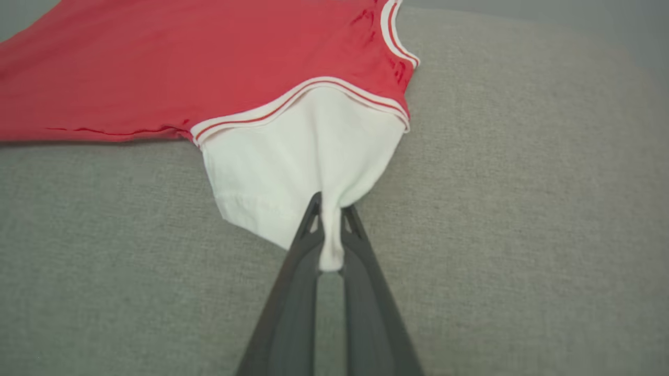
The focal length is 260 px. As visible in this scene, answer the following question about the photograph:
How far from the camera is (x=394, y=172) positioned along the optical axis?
178 millimetres

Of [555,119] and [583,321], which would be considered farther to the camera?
[555,119]

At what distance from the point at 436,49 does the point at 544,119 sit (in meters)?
0.114

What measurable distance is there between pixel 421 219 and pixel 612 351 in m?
0.133

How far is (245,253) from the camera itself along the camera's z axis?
0.155m

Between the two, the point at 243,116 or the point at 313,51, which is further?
the point at 313,51

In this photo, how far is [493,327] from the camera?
0.142 metres

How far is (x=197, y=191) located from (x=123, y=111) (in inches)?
3.85

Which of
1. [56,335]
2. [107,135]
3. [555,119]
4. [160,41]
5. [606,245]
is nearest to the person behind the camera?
[56,335]

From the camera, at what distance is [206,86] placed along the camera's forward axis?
20.5cm

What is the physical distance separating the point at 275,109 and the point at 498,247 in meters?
0.170

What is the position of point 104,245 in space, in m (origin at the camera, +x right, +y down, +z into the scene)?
(-0.145, 0.039, 0.157)

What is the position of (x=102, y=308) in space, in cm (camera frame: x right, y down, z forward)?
(-13.6, 7.3, 14.5)

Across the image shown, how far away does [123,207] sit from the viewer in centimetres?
16.7

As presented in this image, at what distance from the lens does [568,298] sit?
148 mm

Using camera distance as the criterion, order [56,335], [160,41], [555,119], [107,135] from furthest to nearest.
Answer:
1. [160,41]
2. [555,119]
3. [107,135]
4. [56,335]

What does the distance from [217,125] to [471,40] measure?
0.832ft

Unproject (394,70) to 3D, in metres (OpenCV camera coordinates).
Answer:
(0.051, -0.095, 0.211)

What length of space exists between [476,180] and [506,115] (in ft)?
0.237

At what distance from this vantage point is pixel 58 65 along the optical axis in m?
0.219

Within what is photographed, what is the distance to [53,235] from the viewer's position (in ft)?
0.528

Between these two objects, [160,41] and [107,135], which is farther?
[160,41]

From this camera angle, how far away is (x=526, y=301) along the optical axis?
0.483 feet
